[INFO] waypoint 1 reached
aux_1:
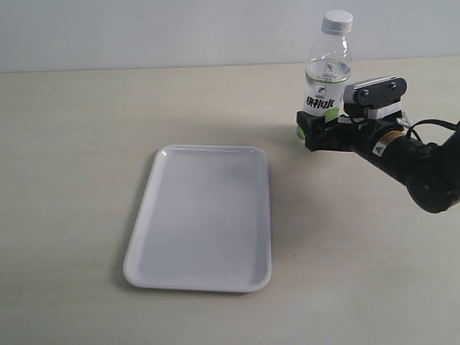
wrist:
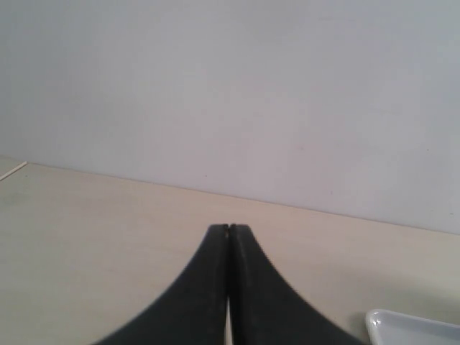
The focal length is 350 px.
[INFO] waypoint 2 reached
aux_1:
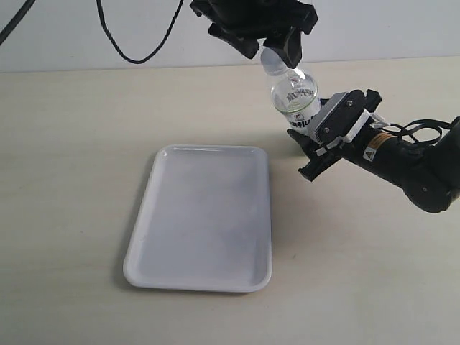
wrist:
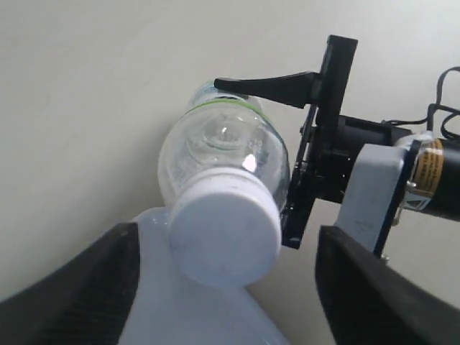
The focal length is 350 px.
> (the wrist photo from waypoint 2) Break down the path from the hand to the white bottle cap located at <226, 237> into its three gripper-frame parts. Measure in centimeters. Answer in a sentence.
In gripper coordinates, the offset from the fingertips to the white bottle cap located at <226, 237> is 0.2 centimeters left, 0.7 centimeters up and 0.2 centimeters back.
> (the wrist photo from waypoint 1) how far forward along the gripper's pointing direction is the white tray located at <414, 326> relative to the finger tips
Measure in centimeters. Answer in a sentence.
For the fingertips to be even with the white tray located at <414, 326>, the arm must advance 24.2 centimeters.
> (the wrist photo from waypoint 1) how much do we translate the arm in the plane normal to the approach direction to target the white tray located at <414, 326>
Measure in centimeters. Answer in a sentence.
The gripper is lined up with the white tray located at <414, 326> once it moves 23.0 centimeters right and 28.3 centimeters down.
